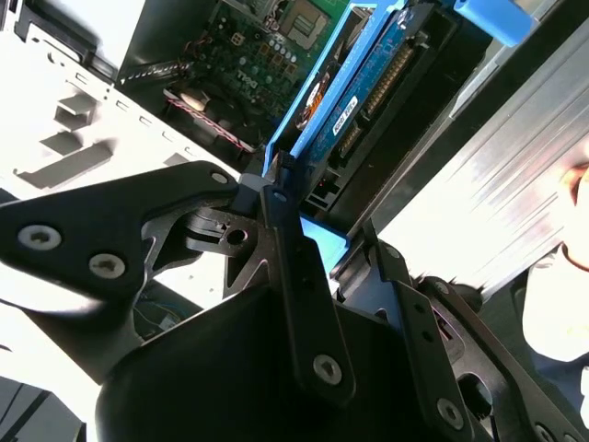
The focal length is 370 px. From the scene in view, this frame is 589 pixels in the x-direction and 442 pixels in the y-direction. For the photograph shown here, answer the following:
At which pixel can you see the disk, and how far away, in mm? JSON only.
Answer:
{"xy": [363, 83], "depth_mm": 125}

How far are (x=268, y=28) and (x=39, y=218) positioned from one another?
384 mm

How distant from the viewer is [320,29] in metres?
0.388

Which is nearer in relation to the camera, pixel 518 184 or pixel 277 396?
pixel 277 396

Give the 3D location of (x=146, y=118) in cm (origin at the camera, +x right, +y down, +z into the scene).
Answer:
(-12.1, -8.4, 30.1)

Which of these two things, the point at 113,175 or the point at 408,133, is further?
the point at 113,175

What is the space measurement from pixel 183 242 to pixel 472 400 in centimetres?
9.2

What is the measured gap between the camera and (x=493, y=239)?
49.0 cm

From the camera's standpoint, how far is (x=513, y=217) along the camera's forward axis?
471mm

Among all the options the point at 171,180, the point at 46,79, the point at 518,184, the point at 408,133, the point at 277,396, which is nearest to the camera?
the point at 277,396

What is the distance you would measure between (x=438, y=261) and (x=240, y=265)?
0.463 m

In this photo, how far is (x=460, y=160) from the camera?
44.7 cm

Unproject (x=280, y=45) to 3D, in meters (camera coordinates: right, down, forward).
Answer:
(-0.014, -0.191, 0.399)

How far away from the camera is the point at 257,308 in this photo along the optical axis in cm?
8.1

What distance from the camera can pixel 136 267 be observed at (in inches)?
2.76

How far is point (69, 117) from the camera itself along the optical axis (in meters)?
0.466

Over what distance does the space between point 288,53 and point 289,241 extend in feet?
1.173

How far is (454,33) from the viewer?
109 mm
